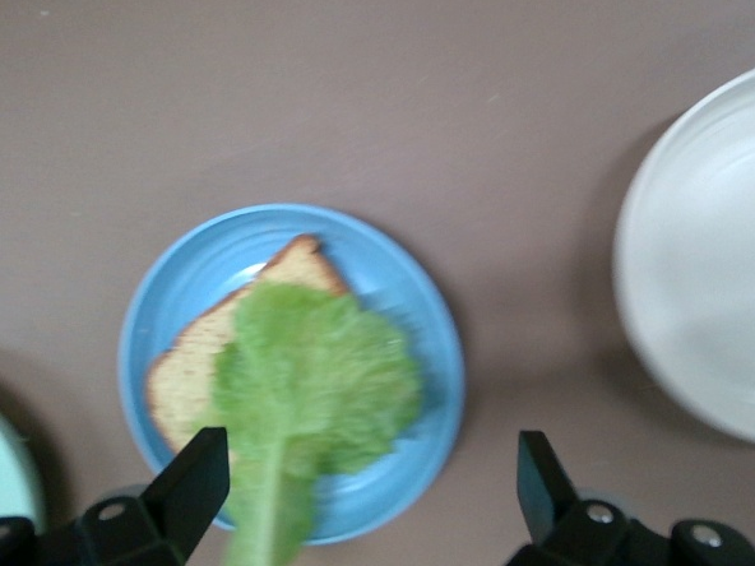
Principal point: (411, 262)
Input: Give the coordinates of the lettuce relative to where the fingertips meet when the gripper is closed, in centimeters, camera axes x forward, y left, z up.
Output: (9.0, 3.8, -0.3)
